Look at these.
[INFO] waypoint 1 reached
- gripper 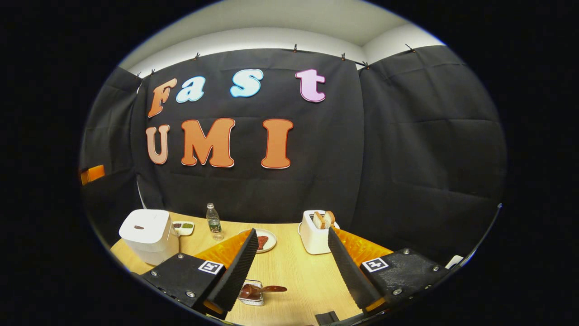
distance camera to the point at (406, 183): 519 millimetres
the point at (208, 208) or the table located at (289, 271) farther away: the point at (208, 208)
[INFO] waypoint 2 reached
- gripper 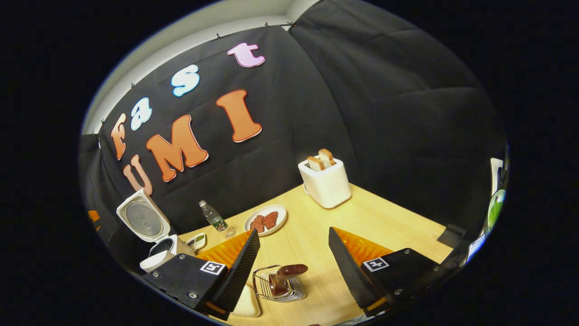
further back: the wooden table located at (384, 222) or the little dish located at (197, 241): the little dish
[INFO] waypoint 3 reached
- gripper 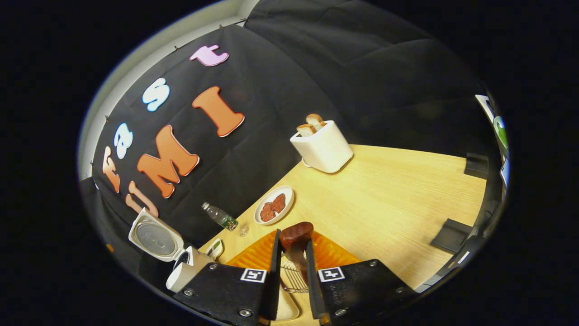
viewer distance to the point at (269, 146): 724 millimetres
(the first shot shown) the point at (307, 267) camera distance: 424 millimetres
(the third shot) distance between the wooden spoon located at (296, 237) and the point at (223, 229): 803 millimetres
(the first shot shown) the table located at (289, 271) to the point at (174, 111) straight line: 1174 millimetres
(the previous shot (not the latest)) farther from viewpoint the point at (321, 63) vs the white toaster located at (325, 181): the point at (321, 63)
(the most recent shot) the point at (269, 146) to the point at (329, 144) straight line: 382 millimetres
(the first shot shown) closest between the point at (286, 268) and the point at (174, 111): the point at (286, 268)
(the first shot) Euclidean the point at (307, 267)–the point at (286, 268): 81 millimetres
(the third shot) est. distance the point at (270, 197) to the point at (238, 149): 308 millimetres
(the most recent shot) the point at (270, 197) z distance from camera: 613 millimetres
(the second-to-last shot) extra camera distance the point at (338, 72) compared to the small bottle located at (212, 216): 86 millimetres
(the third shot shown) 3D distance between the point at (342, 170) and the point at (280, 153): 378 millimetres
